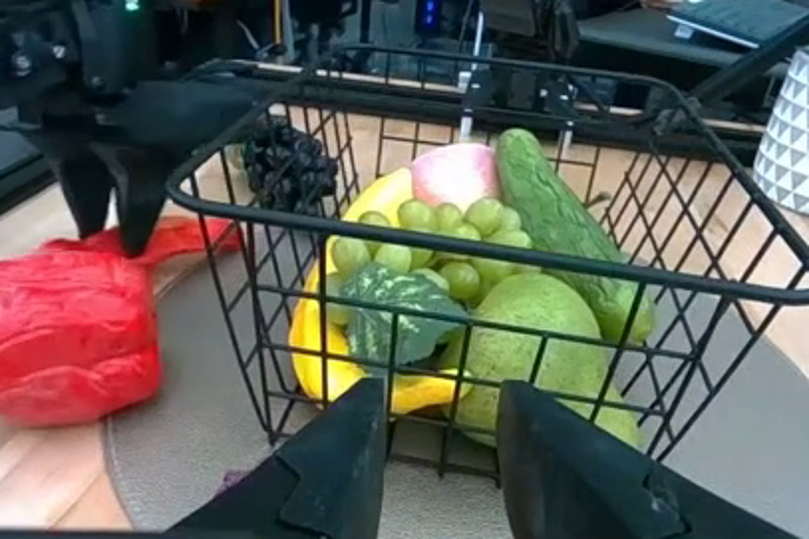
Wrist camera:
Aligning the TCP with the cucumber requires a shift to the right.
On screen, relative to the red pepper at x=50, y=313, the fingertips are lower.
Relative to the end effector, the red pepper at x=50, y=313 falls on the left.
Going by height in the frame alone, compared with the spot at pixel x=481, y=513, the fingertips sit higher.
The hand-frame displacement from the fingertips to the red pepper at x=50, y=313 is 156 mm to the left, 46 mm down and 162 mm forward.
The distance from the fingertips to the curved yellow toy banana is 156 mm.
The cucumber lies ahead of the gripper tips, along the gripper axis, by 224 mm.
